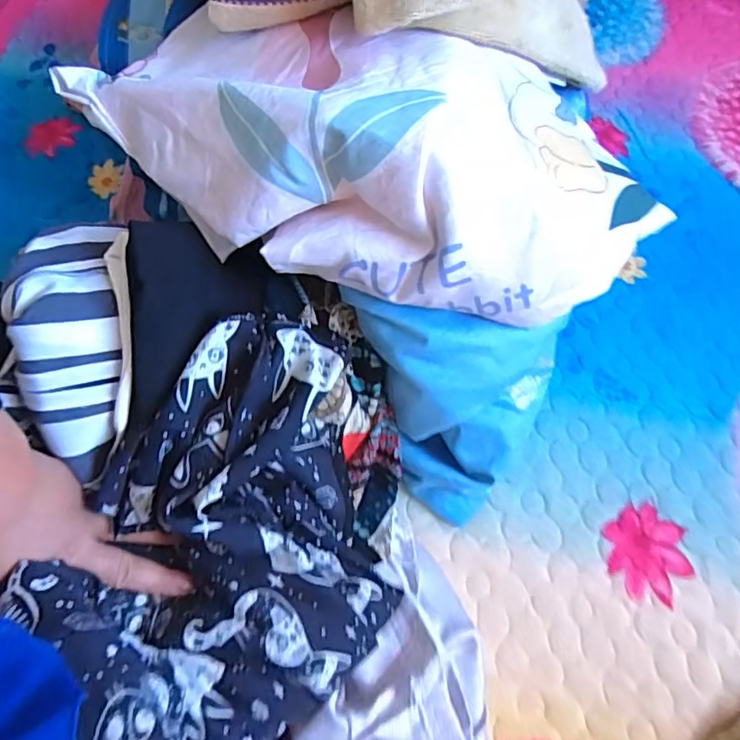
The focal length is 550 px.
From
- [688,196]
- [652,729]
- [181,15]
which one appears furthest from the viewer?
[688,196]

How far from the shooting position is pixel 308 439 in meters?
0.42

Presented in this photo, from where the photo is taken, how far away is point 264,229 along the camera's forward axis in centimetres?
37.4

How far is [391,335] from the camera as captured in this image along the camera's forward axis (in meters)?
0.41

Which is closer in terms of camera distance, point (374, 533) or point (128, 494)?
point (128, 494)

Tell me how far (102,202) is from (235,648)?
467mm

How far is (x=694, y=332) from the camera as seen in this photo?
56.2 centimetres

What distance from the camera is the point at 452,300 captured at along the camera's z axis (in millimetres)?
373

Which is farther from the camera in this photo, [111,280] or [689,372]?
[689,372]

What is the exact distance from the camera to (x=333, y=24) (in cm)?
37.4

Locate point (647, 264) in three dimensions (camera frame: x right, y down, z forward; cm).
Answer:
(28.8, -11.7, 58.3)

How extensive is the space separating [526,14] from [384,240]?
211mm

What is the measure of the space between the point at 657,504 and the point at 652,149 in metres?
0.40

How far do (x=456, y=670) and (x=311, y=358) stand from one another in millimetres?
251

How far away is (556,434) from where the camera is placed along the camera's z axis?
1.715 ft

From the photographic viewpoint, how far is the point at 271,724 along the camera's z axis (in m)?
0.38

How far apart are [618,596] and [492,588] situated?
9.8cm

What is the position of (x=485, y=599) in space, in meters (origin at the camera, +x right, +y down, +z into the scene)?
(0.089, 0.176, 0.492)

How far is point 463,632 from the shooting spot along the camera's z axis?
461 mm

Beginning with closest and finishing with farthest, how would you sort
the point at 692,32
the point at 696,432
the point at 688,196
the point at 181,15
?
the point at 181,15 < the point at 696,432 < the point at 688,196 < the point at 692,32

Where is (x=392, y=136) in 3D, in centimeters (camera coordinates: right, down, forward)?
(1.3, -14.4, 31.7)

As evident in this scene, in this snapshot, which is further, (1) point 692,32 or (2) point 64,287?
(1) point 692,32

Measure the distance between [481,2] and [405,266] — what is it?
0.19 meters
